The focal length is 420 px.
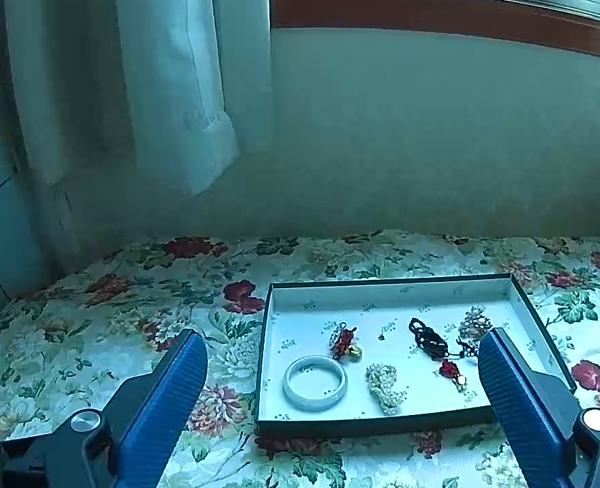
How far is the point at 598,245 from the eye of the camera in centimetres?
65.3

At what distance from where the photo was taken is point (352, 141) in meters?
0.69

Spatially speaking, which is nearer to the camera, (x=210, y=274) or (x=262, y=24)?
(x=262, y=24)

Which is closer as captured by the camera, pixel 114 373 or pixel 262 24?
pixel 114 373

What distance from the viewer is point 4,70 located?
0.58m

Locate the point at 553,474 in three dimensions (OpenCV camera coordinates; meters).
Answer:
(0.049, 0.048, 0.064)

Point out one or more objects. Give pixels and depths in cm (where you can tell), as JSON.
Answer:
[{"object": "red knotted charm", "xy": [343, 341], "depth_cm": 47.8}, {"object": "shallow dark-rimmed tray", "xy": [378, 426], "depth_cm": 36.7}, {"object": "pale bangle", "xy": [316, 382]}]

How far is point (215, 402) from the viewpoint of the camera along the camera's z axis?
1.393 feet

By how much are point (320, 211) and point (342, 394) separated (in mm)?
404

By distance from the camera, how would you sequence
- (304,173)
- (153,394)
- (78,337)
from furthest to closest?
(304,173) > (78,337) > (153,394)

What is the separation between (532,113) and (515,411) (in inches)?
28.22

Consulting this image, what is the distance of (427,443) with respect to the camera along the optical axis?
36.5 cm

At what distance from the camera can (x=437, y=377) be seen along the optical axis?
43.3cm

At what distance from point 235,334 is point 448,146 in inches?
18.67

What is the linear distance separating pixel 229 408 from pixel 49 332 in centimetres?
30.0

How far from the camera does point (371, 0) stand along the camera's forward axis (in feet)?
1.86

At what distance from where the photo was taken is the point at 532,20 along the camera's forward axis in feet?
1.82

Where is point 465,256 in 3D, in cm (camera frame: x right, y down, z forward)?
(26.6, 2.2, 64.3)
